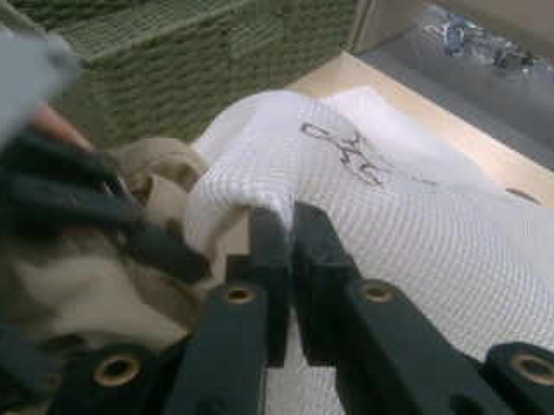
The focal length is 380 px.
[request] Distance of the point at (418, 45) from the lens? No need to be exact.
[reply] Approx. 84 in
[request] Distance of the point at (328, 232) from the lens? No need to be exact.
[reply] Approx. 4 in
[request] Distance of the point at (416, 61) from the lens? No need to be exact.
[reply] Approx. 80 in
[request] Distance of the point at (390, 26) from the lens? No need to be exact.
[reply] Approx. 79 in
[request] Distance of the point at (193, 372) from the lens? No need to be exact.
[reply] Approx. 2 in
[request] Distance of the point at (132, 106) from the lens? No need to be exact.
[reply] Approx. 11 in
